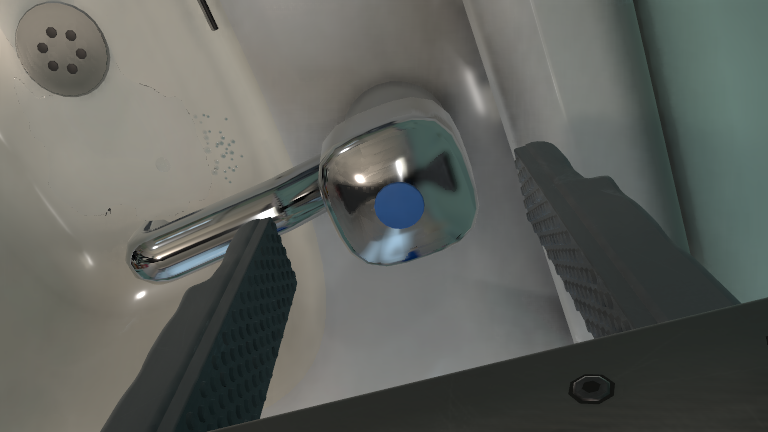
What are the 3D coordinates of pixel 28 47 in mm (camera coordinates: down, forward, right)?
(-107, 394, -226)

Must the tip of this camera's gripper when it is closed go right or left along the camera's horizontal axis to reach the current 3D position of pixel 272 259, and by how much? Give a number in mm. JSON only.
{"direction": "left", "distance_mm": 36}

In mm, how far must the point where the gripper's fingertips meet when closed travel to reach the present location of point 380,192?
14

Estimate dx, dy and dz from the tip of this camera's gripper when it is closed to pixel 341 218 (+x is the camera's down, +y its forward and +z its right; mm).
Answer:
(0, 18, -19)

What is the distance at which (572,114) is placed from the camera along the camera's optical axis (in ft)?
0.724

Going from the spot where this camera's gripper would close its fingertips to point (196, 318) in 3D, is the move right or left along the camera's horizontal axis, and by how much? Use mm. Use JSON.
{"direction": "left", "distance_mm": 45}

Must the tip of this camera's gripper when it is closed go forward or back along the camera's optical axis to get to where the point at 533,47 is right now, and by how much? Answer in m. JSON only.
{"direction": "forward", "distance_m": 0.028}

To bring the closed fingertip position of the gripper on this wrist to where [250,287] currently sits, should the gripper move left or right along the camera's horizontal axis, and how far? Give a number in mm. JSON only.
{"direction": "left", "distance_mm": 38}

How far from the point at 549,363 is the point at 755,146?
135 mm

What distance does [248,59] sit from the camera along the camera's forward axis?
274 millimetres

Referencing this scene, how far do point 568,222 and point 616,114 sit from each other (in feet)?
0.365

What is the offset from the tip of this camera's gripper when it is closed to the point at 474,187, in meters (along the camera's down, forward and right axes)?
(-0.010, 0.018, 0.025)

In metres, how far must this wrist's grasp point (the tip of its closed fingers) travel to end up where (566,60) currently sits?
0.084

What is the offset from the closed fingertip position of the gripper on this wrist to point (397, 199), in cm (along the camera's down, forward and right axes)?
(-0.6, 1.0, -0.1)

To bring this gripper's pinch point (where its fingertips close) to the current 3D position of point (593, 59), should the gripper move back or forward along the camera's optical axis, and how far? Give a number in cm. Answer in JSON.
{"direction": "forward", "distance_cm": 2.8}

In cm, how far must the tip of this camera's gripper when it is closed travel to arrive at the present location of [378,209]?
1.3

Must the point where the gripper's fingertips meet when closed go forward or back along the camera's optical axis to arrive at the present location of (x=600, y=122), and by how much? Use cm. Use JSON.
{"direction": "forward", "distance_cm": 3.6}

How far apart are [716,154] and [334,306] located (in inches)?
7.47

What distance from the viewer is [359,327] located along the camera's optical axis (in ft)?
1.039

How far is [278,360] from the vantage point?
35.8 centimetres
